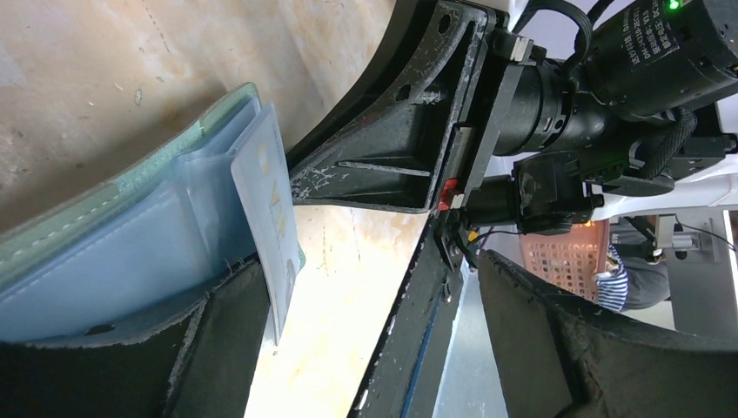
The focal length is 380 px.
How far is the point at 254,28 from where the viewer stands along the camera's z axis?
199mm

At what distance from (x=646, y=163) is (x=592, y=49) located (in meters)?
0.090

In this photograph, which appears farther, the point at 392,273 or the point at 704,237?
the point at 704,237

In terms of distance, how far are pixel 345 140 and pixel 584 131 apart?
14.4 cm

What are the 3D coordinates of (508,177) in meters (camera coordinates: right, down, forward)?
(0.158, -0.038, 0.444)

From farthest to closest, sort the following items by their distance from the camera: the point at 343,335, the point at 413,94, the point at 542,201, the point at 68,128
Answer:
the point at 542,201, the point at 343,335, the point at 413,94, the point at 68,128

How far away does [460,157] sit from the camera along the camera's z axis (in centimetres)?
18.7

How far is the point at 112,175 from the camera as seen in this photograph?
133 mm

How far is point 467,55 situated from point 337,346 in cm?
18.6

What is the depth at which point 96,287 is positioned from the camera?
4.12 inches

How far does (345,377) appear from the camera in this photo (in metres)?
0.247

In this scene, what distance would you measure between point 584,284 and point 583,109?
2.432 ft

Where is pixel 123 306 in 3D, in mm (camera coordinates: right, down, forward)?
(-75, 29, 111)

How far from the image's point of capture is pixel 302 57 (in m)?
0.233

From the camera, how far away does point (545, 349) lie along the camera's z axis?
0.295 ft

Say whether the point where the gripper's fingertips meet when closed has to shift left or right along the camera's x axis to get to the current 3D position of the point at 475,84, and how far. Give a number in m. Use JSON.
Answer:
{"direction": "right", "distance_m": 0.046}

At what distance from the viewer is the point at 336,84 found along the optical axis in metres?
0.264

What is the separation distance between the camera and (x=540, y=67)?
196 millimetres

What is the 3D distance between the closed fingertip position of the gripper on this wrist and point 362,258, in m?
0.129

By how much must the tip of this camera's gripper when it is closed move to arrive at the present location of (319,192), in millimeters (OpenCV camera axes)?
(-28, -28, 39)

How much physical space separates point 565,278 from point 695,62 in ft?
2.555

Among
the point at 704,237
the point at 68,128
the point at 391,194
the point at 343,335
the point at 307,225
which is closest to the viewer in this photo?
the point at 68,128

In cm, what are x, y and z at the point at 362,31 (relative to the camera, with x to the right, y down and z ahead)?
(-1.0, -14.3, 30.2)

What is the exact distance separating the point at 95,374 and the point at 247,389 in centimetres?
7.1

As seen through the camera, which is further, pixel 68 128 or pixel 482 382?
pixel 482 382

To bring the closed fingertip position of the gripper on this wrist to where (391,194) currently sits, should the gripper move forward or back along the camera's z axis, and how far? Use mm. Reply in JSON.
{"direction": "forward", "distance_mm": 53}

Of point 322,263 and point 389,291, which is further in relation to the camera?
point 389,291
